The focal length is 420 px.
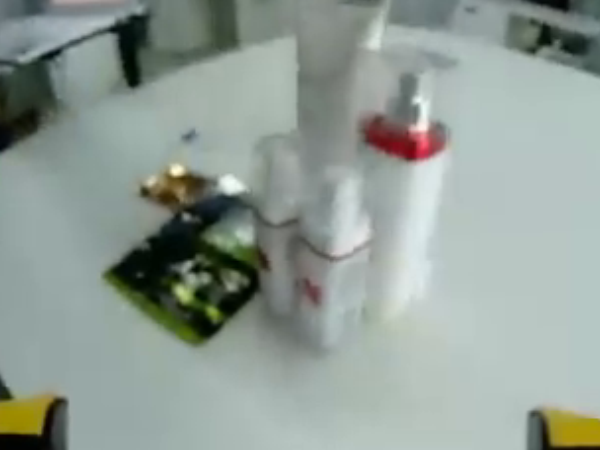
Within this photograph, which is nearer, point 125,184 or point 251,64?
point 125,184

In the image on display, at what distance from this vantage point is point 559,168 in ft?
1.418

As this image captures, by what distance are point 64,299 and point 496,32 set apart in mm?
2405

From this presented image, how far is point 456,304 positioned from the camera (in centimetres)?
27.6

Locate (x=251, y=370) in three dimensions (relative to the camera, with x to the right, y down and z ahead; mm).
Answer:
(-28, 87, 239)

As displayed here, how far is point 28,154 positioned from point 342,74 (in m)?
0.489

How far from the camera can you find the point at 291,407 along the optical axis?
0.218 metres

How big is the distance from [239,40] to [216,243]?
3007mm

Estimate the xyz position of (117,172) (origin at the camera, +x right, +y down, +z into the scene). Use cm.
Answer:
(-20.3, -5.8, 43.3)

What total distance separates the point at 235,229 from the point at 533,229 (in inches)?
10.45

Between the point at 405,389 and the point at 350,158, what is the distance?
136mm

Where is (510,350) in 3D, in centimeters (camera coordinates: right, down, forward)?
(13.8, 8.2, 24.2)

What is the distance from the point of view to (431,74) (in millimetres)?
186

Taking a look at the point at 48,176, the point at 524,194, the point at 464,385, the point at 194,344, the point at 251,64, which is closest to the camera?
the point at 464,385

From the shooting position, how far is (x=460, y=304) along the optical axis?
27.6 cm

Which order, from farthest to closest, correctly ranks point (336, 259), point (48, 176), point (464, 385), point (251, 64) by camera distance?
point (251, 64) > point (48, 176) > point (464, 385) > point (336, 259)

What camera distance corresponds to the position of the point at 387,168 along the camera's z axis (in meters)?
0.205

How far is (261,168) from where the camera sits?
21.2 centimetres

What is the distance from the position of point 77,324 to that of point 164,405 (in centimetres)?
9.8

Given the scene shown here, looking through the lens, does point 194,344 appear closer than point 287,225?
No

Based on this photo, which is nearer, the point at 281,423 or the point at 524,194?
the point at 281,423

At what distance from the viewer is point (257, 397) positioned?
0.734 ft

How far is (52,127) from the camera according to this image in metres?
0.561
